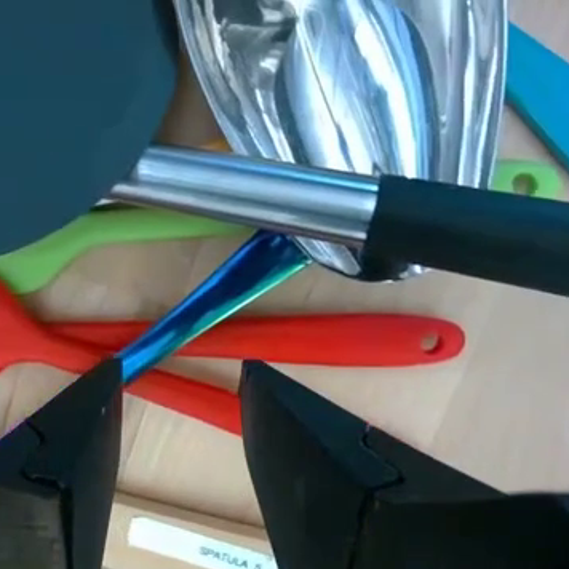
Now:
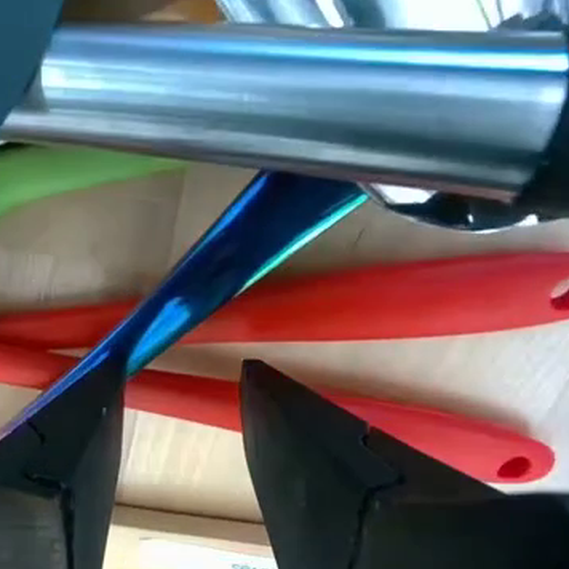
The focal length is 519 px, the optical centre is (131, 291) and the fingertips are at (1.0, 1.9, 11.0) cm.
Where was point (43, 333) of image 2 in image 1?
[90, 336]
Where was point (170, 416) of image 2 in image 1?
[172, 410]
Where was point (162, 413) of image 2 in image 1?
[166, 406]
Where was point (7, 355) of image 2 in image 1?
[62, 347]
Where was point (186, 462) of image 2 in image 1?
[176, 455]
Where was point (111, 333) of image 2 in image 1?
[135, 341]
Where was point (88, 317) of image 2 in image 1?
[122, 329]
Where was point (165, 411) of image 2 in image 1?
[168, 405]
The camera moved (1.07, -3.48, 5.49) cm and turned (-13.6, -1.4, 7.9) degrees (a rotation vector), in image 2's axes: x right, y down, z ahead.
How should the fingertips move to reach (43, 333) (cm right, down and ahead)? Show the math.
Match in image 1: (90, 336)
Lens distortion: small
With the camera's turn undone = (90, 336) rotated by (13.6, 1.4, -7.9) degrees = (101, 217)
Shift in y = 217 - 333 = -116 px
Pixels from centre = 217 - 291 = -74 px
Depth = (focal length · move down - pixels from centre · move ahead) / shift = (519 · (-3.48) - (-74) · 5.49) / (-116) = (-1806.12 - (-406.26)) / (-116) = -1399.86 / (-116) = 12.1 cm
Right of the camera = (x - centre x) · depth / focal length = (43 - 131) · 12.1 / 519 = -2.1 cm
Down from the camera = (y - centre y) · depth / focal length = (333 - 291) · 12.1 / 519 = 1.0 cm
From the fingertips = (right, down, depth) - fingertips = (-2.1, 1.0, 12.1) - (1.0, 1.9, 11.0) = (-3.1, -0.9, 1.1) cm
Between the fingers? maybe
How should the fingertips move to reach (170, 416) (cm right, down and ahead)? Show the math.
Match in image 1: (172, 410)
Lens distortion: small
With the camera's turn undone = (172, 410) rotated by (13.6, 1.4, -7.9) degrees = (191, 278)
Shift in y = 278 - 416 = -138 px
Pixels from centre = 278 - 291 = -13 px
Depth = (focal length · move down - pixels from centre · move ahead) / shift = (519 · (-3.48) - (-13) · 5.49) / (-138) = (-1806.12 - (-71.37)) / (-138) = -1734.75 / (-138) = 12.6 cm
Right of the camera = (x - centre x) · depth / focal length = (170 - 131) · 12.6 / 519 = 0.9 cm
Down from the camera = (y - centre y) · depth / focal length = (416 - 291) · 12.6 / 519 = 3.0 cm
From the fingertips = (right, down, depth) - fingertips = (0.9, 3.0, 12.6) - (1.0, 1.9, 11.0) = (-0.1, 1.1, 1.6) cm
Between the fingers? maybe
